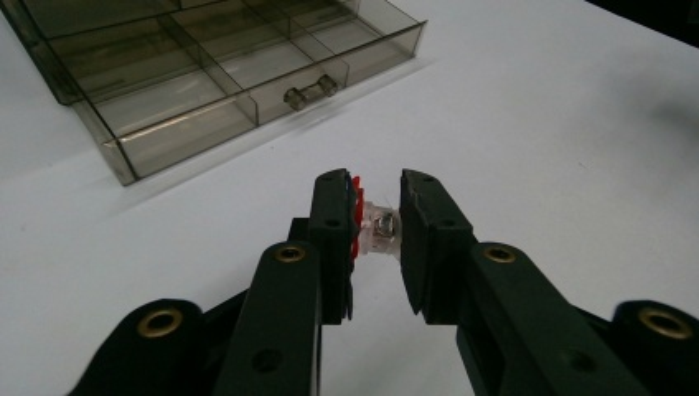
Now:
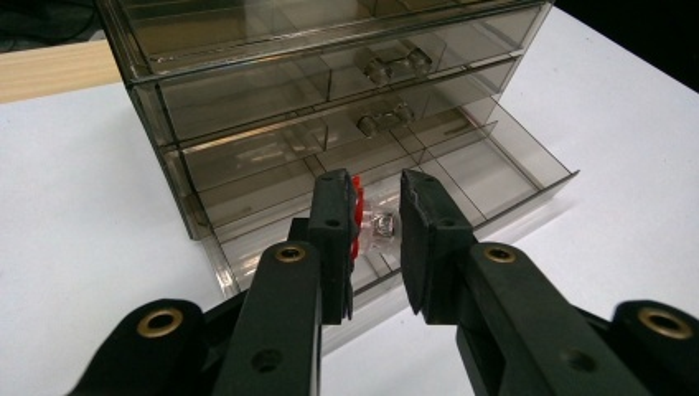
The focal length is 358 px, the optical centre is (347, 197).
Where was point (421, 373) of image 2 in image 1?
[290, 179]
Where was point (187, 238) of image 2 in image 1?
[58, 107]
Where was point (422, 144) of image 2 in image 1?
[295, 25]
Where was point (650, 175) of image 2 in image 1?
[504, 39]
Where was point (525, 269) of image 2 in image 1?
on the gripper
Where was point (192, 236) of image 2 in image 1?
[60, 101]
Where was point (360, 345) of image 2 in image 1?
[232, 166]
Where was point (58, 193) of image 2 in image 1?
out of view
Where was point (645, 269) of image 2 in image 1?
[494, 99]
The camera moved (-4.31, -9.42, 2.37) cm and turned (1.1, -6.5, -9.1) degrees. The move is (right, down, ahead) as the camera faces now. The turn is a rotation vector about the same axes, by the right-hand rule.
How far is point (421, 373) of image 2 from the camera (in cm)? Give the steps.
In image 1: (290, 179)
Lens distortion: small
Corrected for the turn = (290, 179) rotated by (-1.1, 6.5, 9.1) degrees = (334, 181)
Disparity in y = 181 - 373 = -192 px
Pixels from centre = 181 - 197 = -16 px
Depth = (focal length × move down - pixels from centre × move ahead) / disparity = (358 × (-9.42) - (-16) × 2.37) / (-192) = (-3372.36 - (-37.92)) / (-192) = -3334.44 / (-192) = 17.4 cm
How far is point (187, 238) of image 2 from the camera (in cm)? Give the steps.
In image 1: (58, 107)
Lens distortion: small
Corrected for the turn = (58, 107) rotated by (-1.1, 6.5, 9.1) degrees = (136, 83)
Disparity in y = 83 - 238 = -155 px
Pixels from centre = 83 - 197 = -114 px
Depth = (focal length × move down - pixels from centre × move ahead) / disparity = (358 × (-9.42) - (-114) × 2.37) / (-155) = (-3372.36 - (-270.18)) / (-155) = -3102.18 / (-155) = 20.0 cm
